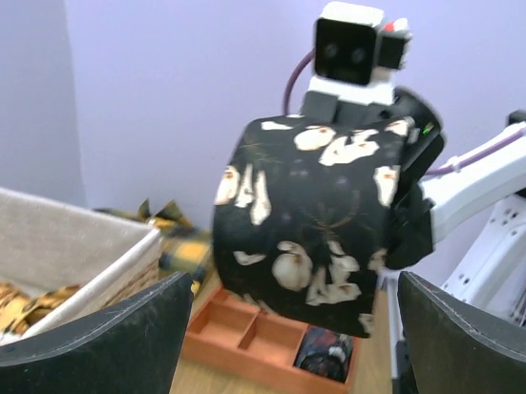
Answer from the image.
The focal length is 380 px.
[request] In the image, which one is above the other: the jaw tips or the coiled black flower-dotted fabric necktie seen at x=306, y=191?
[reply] The coiled black flower-dotted fabric necktie seen at x=306, y=191.
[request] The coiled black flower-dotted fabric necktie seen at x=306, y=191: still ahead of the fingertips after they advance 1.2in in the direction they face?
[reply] Nope.
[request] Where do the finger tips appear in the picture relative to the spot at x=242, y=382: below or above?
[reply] Above.
